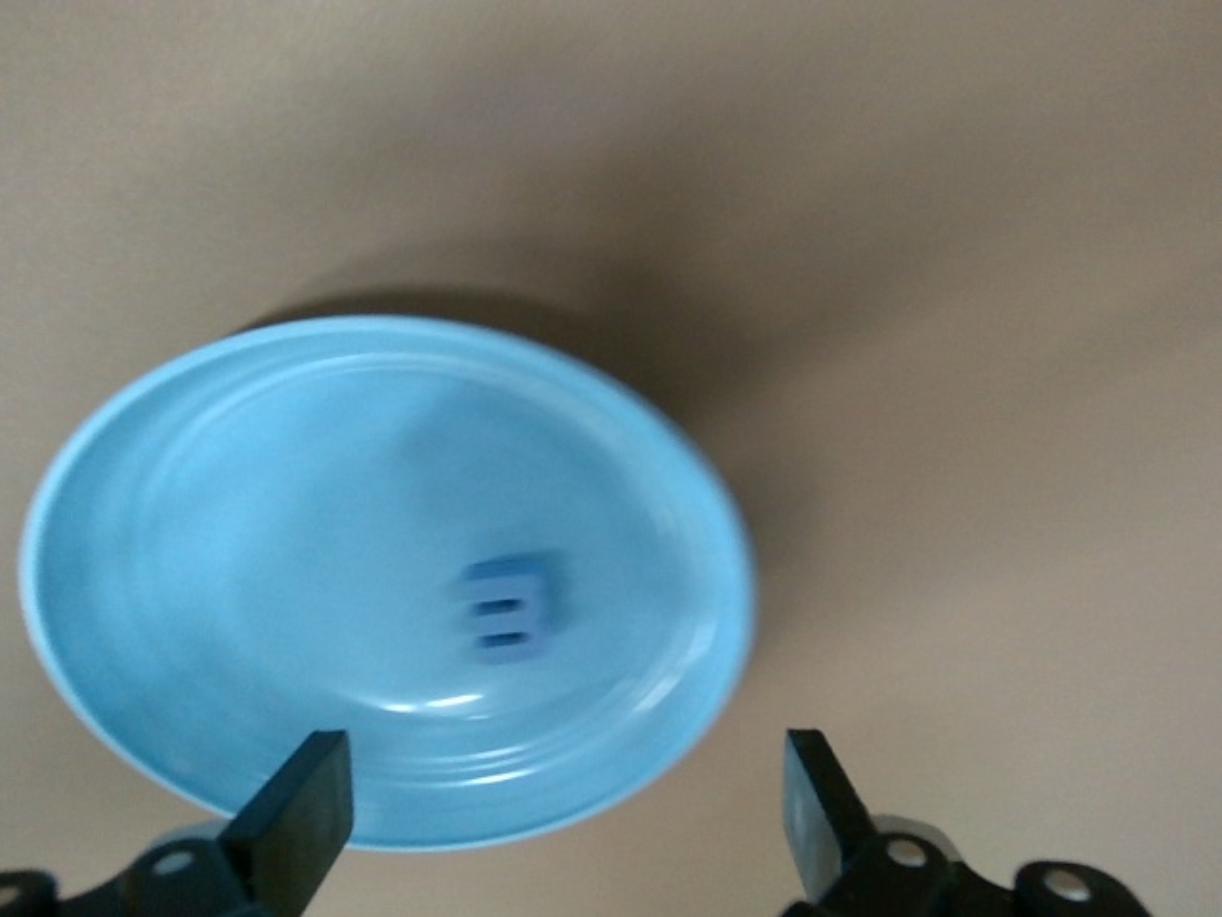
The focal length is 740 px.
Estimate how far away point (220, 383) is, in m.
0.182
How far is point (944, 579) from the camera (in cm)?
25.6
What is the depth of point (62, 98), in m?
0.159
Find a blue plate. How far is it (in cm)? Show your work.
Pixel: (117, 629)
Opposite edges: (21, 584), (753, 584)
Size in pixels = 753 − 21 = 732 px
True size ≈ 19.2 cm
Distance from the camera = focal length × true size ÷ size in pixels = 740 × 19.2 ÷ 732 = 19.4 cm
